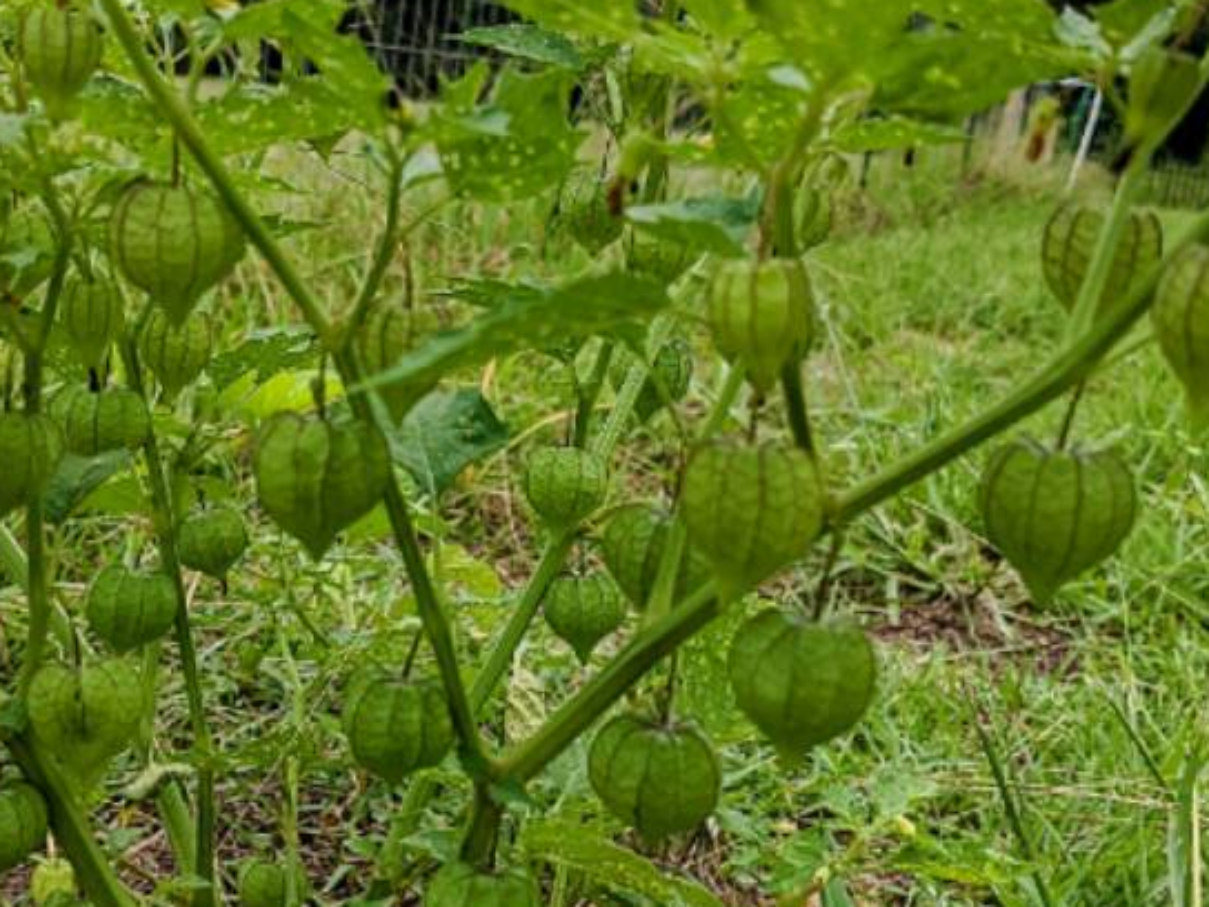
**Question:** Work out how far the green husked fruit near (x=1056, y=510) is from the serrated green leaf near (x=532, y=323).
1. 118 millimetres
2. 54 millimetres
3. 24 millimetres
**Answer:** 1

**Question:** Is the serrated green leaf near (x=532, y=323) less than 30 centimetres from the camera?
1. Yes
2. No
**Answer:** 2

